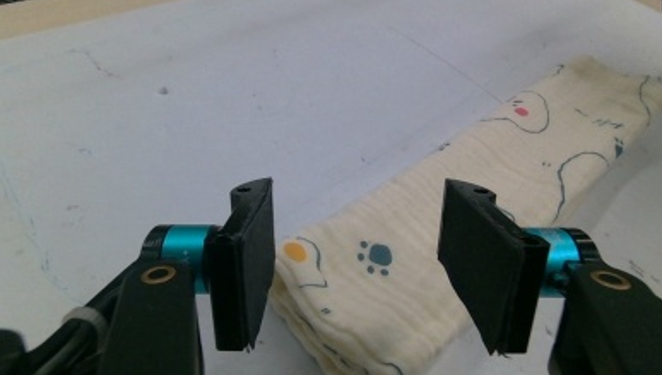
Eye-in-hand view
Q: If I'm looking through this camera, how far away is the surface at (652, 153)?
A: About 27.1 cm.
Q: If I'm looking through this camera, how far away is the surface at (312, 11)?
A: About 31.3 cm.
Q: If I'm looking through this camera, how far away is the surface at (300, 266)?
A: About 14.0 cm.
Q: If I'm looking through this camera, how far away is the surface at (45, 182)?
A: About 17.4 cm.
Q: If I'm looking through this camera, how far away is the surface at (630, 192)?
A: About 24.1 cm.
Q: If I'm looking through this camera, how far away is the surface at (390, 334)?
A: About 12.5 cm.
